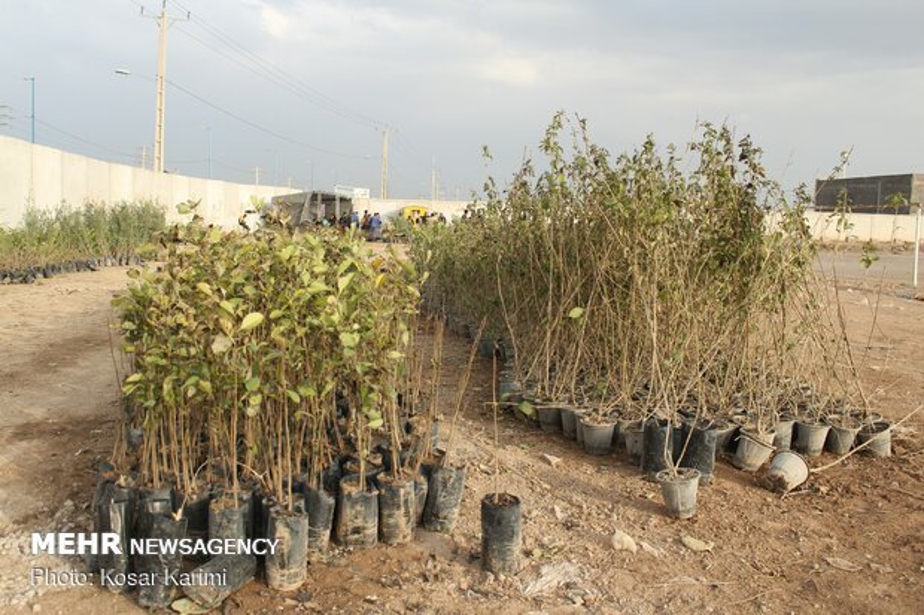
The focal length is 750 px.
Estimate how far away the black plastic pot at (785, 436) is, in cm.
375.8
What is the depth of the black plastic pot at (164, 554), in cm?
232.2
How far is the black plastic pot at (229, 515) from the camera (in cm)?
243.9
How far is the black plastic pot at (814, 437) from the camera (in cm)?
376.8
